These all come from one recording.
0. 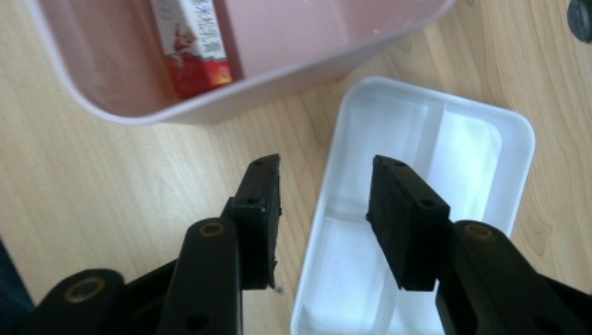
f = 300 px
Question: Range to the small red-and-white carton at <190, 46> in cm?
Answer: 21.3 cm

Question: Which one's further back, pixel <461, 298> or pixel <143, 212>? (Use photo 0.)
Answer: pixel <143, 212>

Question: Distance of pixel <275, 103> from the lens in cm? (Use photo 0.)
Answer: 24.1 cm

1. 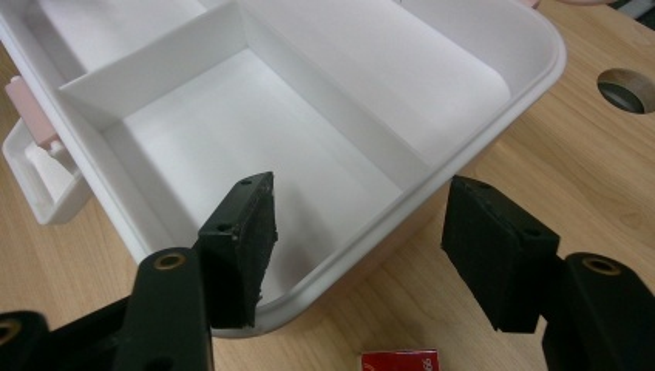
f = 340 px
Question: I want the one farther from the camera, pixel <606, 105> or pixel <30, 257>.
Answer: pixel <606, 105>

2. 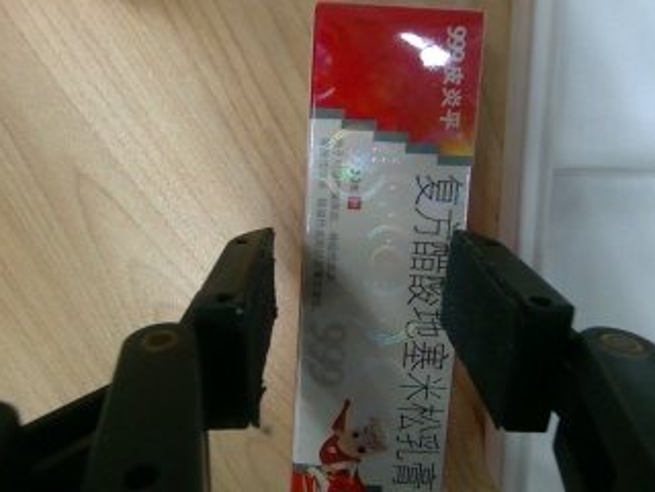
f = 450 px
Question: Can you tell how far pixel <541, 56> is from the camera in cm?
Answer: 12.6 cm

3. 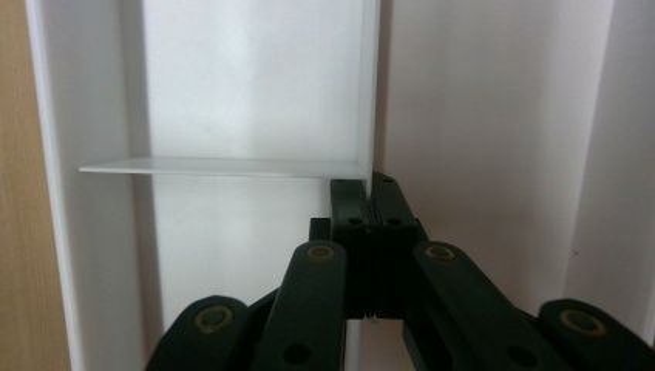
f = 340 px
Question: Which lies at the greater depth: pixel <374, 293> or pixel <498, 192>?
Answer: pixel <498, 192>

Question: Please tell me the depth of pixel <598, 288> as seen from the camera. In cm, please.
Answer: 17.3 cm

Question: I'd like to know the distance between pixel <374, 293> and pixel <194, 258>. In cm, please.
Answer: 13.7 cm

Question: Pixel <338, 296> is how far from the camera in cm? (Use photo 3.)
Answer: 6.2 cm

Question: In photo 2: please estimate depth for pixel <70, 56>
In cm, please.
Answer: 12.7 cm

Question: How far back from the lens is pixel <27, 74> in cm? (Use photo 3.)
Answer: 21.6 cm

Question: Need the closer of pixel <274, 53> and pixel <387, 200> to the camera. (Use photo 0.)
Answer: pixel <387, 200>

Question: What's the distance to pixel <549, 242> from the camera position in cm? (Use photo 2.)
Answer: 13.3 cm

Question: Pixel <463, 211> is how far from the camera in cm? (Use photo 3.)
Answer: 18.4 cm

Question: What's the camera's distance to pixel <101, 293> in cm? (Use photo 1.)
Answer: 20.7 cm

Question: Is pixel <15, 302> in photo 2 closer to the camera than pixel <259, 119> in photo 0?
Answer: yes

